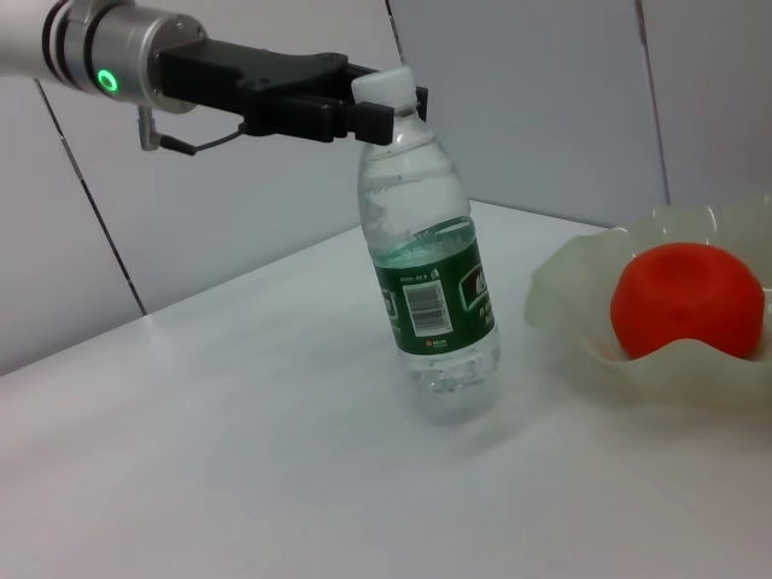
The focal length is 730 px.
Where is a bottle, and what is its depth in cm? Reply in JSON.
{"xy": [414, 204], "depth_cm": 39.7}
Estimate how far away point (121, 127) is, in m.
0.787
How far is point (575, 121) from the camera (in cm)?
66.7
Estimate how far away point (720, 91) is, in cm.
51.7
